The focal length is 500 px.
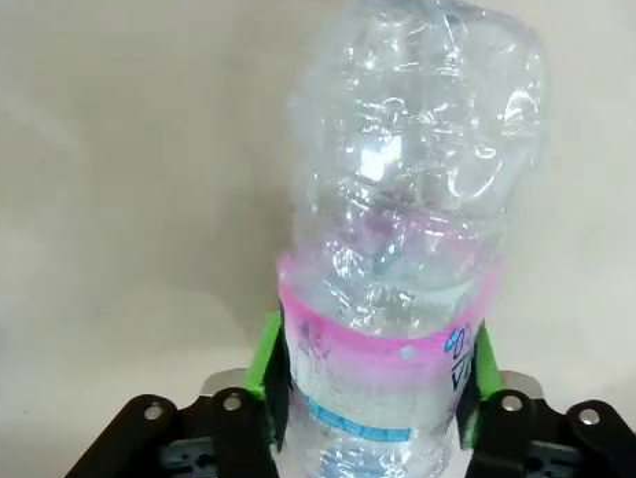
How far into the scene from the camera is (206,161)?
0.128 metres

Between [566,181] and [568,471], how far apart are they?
0.309 ft

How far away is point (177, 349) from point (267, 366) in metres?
0.048

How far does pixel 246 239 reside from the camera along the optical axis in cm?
14.1

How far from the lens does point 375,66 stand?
110 mm

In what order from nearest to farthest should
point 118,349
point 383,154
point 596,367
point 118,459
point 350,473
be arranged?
point 118,459
point 383,154
point 350,473
point 118,349
point 596,367

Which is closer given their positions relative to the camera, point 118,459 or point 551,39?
point 118,459

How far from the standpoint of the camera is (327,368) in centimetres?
11.2

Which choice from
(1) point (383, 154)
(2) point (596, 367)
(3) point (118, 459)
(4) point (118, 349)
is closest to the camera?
(3) point (118, 459)

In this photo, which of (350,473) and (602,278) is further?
(602,278)

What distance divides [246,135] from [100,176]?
0.041 meters

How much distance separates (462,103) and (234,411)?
86mm

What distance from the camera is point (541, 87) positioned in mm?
127

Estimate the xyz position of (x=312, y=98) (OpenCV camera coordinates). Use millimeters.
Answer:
(-2, -35, 121)

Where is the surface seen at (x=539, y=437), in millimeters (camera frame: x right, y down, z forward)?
(47, 43, 95)

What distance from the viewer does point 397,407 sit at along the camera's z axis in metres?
0.113

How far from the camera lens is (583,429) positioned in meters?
0.090

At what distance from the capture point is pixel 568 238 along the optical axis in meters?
0.160

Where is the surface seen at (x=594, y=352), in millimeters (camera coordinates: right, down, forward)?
(122, 52, 195)

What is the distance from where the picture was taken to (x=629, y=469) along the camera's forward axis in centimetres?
7.8

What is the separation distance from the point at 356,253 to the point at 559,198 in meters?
0.085

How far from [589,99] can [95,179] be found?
0.147 m
